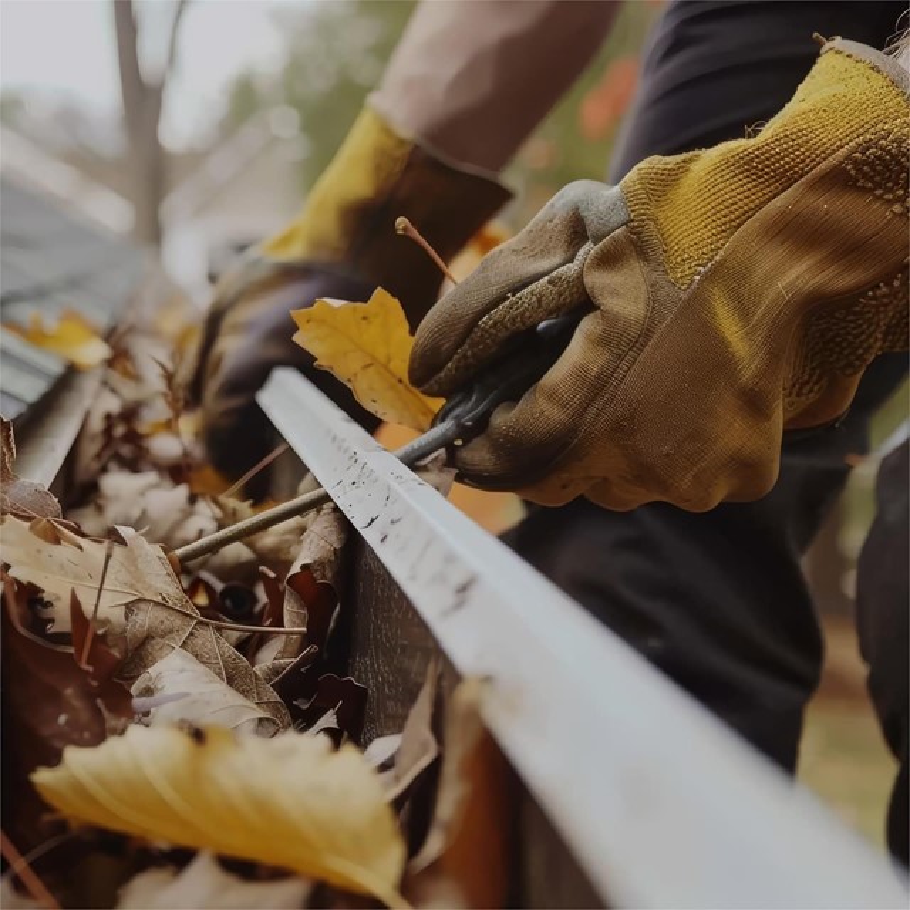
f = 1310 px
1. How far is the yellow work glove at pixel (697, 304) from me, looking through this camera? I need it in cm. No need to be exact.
44 centimeters
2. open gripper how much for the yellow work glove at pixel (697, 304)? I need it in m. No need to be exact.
0.10 meters
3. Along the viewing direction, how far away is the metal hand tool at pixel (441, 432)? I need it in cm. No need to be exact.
45 centimeters
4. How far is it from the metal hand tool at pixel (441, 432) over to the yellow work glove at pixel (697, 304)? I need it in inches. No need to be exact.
4 inches
